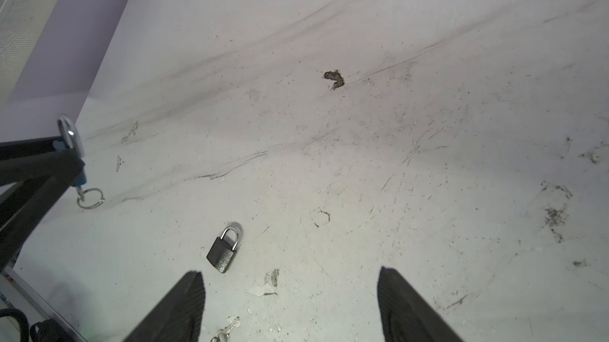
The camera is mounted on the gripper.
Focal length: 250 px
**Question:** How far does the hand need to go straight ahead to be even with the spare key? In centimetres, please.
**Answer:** 11.0

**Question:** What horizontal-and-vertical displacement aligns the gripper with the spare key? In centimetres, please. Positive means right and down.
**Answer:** -7.4, 24.6

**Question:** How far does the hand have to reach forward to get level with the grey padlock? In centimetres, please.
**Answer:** 16.4

